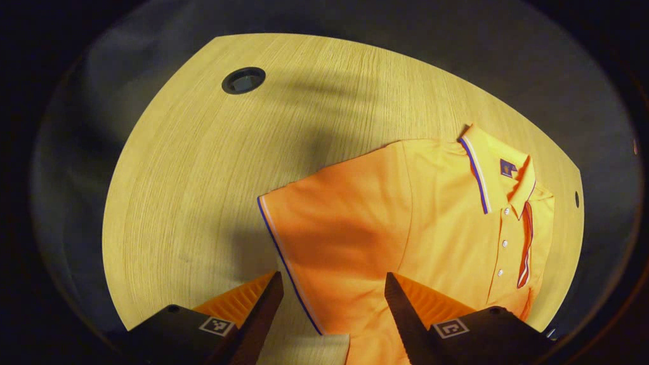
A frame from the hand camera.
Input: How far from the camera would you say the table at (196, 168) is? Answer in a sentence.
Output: The image puts the table at (196, 168) at a depth of 175mm.
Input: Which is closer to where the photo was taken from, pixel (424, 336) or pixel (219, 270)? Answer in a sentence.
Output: Weighing pixel (424, 336) against pixel (219, 270) for camera distance, the nearer is pixel (424, 336).
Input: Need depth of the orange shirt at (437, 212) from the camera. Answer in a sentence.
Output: In this image, the depth of the orange shirt at (437, 212) is roughly 181mm.
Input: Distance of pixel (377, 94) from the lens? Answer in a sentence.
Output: Along the camera's viewing axis, pixel (377, 94) is 220mm out.
